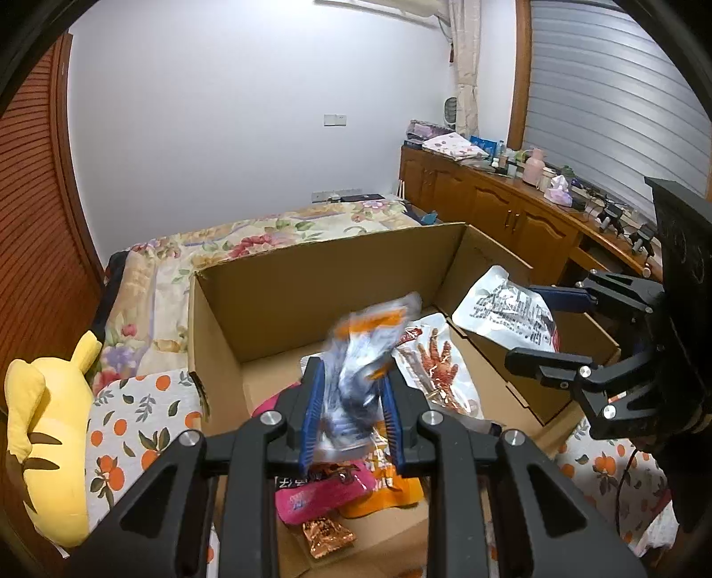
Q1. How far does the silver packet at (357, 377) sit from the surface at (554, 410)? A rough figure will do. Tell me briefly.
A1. Straight line: 25 cm.

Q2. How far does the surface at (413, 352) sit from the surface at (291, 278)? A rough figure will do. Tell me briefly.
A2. Straight line: 15 cm.

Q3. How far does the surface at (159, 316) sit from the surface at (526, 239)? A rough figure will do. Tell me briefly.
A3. Straight line: 162 cm.

